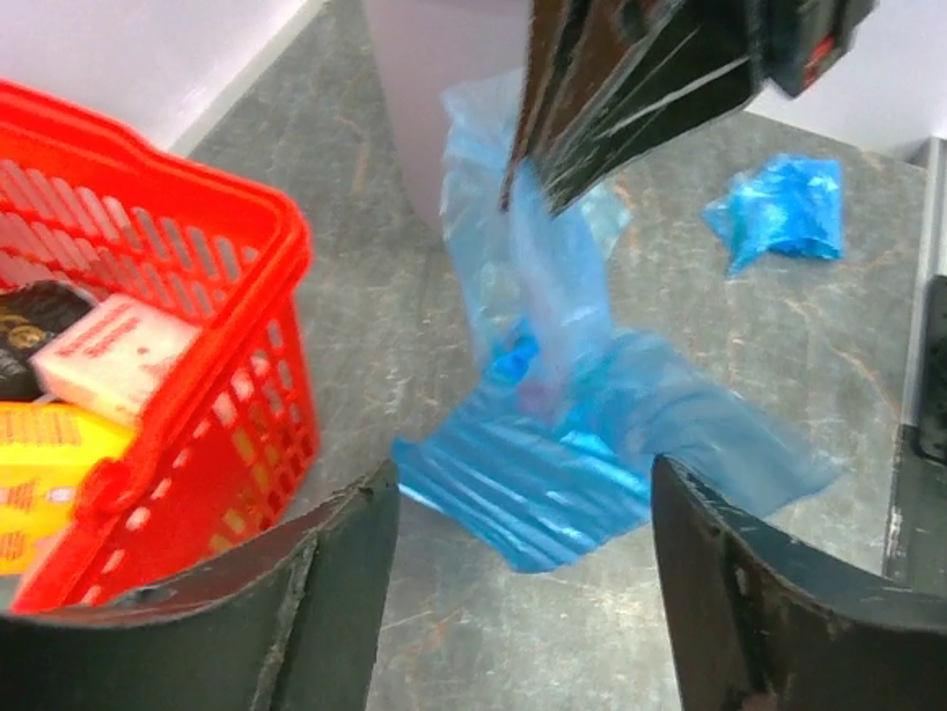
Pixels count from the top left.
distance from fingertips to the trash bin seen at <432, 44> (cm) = 35.1
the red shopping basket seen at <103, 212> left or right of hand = left
